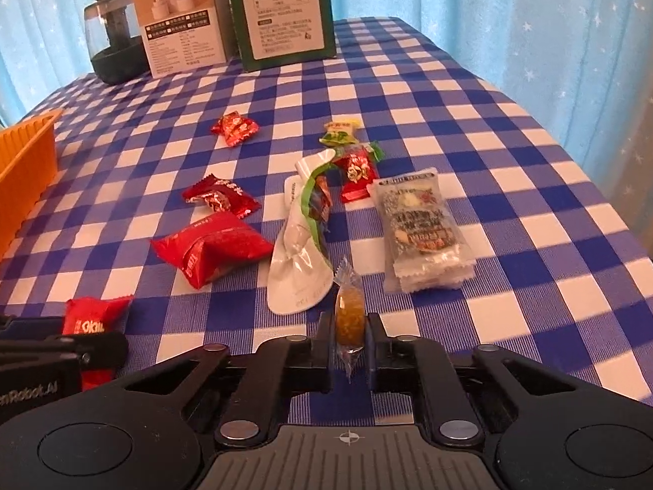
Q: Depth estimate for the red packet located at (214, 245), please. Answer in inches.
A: Its depth is about 7.6 in.
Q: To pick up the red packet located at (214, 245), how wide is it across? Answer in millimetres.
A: I'd put it at 34 mm.
